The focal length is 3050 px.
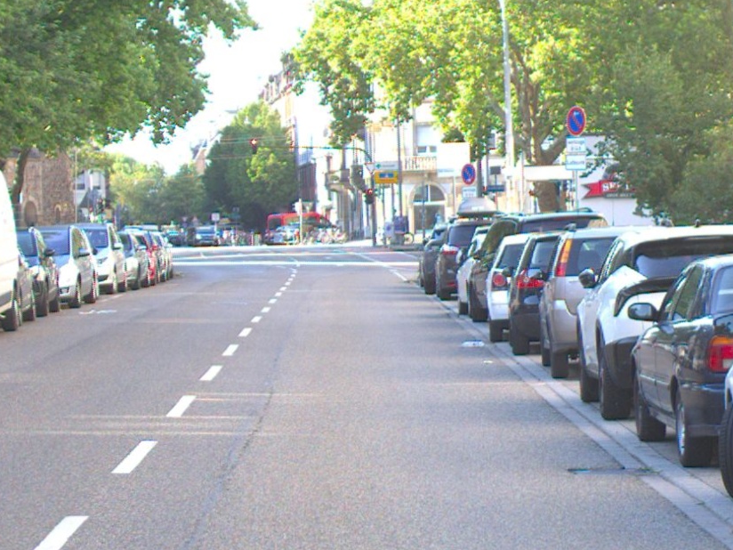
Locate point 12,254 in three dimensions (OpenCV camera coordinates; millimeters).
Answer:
(-4965, -295, 42846)

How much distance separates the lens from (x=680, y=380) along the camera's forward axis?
21417 millimetres

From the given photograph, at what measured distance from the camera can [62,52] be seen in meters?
75.7

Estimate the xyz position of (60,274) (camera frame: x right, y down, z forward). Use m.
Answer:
(-5.43, -0.01, 54.07)

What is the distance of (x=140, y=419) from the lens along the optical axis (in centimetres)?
2578

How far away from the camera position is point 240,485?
1916 centimetres

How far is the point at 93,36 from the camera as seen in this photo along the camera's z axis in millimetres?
75756

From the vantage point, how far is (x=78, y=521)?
1696 centimetres

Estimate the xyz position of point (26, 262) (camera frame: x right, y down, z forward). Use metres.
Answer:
(-4.89, -0.19, 43.93)

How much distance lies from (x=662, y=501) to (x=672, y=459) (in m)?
3.43

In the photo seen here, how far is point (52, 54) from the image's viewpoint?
76.0 metres

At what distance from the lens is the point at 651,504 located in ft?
58.5

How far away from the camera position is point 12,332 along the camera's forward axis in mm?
42248
